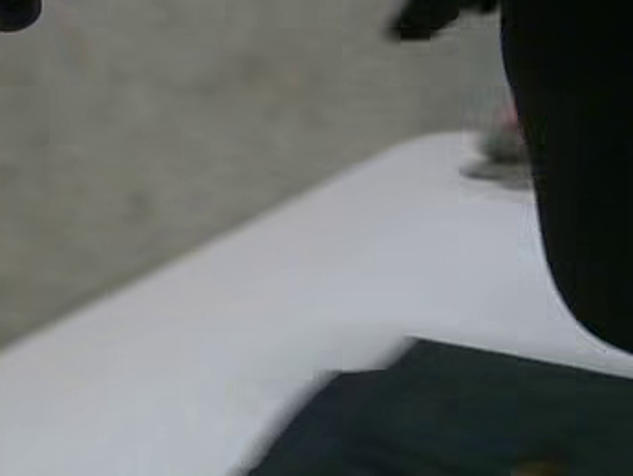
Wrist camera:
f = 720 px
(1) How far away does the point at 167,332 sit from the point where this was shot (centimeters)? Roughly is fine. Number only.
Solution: 59
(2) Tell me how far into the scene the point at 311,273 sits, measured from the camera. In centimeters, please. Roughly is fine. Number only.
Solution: 64
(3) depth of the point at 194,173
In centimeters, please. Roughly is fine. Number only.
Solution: 76
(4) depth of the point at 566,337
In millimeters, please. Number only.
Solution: 456
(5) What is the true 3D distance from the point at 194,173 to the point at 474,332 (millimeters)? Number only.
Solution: 381
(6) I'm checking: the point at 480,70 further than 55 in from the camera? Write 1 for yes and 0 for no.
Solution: 0
